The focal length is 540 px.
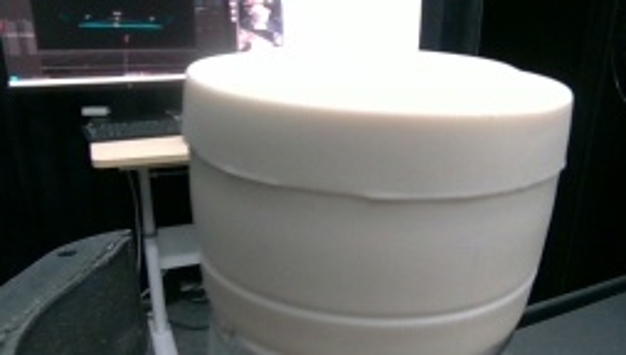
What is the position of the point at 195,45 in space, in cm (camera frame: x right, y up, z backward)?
(-42.7, 48.2, -204.6)

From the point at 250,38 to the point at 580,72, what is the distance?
4.147ft

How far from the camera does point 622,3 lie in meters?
1.142

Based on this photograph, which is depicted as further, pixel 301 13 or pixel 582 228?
pixel 301 13

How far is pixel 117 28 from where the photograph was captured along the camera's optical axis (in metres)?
1.917

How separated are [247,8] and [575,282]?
59.09 inches

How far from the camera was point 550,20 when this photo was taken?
1.311 meters

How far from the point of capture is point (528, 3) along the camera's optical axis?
136.5 centimetres

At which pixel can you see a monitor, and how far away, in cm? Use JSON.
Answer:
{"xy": [114, 8], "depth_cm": 190.3}

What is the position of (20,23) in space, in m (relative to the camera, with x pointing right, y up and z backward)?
(-0.918, 0.482, -1.786)

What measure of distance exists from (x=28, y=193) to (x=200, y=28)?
87.5cm

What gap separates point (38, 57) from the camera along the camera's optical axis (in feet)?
5.957

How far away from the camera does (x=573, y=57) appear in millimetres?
1264

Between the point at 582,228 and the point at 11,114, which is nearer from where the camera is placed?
the point at 582,228

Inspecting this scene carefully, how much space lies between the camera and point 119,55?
1.930m

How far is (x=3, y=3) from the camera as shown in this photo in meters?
1.757

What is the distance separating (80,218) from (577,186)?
1.749m
